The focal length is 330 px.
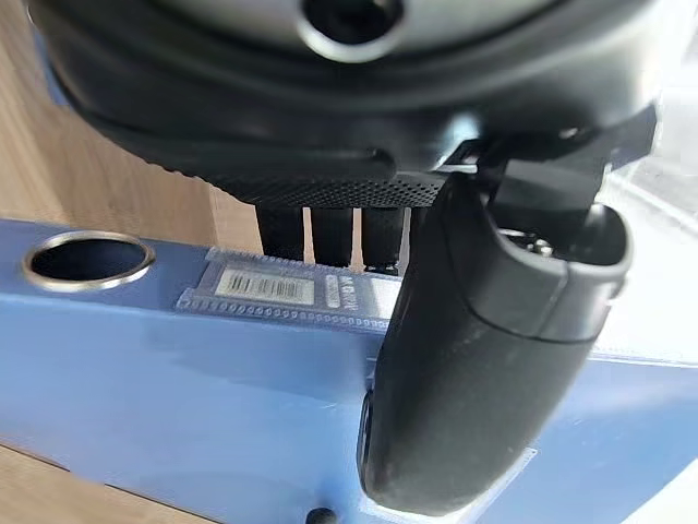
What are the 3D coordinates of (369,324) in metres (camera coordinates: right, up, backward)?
(0.001, -0.015, -0.104)

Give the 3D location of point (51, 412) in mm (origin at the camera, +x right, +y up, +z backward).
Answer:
(-134, -58, -141)

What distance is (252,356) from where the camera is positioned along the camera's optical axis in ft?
0.356

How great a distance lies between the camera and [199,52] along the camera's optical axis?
0.046 metres

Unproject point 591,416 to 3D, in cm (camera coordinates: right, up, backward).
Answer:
(8.5, -5.3, -12.6)

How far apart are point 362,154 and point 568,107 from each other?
0.106 ft

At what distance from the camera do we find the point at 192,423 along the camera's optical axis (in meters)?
0.139

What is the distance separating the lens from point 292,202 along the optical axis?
98 mm

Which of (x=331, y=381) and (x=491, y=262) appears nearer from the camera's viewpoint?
(x=491, y=262)

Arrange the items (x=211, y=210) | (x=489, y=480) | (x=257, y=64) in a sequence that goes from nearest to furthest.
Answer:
(x=257, y=64), (x=489, y=480), (x=211, y=210)

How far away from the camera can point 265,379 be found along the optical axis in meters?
0.116

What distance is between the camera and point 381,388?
8.5 centimetres

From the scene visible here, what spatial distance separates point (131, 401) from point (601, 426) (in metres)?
0.186

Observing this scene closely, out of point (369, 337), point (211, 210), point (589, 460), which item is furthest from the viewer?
point (211, 210)

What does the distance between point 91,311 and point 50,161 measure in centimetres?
38.6

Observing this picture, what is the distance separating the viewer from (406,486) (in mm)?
87

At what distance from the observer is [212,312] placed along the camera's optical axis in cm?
10.1

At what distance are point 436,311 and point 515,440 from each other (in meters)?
0.034

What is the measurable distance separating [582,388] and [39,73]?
1.655 ft

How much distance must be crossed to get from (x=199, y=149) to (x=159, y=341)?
7.6cm

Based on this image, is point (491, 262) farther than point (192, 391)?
No

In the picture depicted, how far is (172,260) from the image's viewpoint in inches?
4.49

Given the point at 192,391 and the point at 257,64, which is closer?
the point at 257,64
